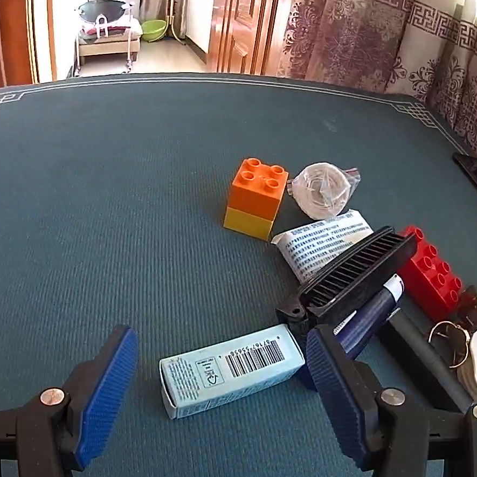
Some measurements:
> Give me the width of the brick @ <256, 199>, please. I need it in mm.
33 mm.
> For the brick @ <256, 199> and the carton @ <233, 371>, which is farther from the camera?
The brick.
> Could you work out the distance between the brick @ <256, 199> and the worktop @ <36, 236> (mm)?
149 mm.
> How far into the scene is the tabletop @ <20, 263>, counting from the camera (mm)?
186 mm.
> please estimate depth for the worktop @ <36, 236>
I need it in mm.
202 mm.
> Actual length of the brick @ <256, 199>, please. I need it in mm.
49 mm.
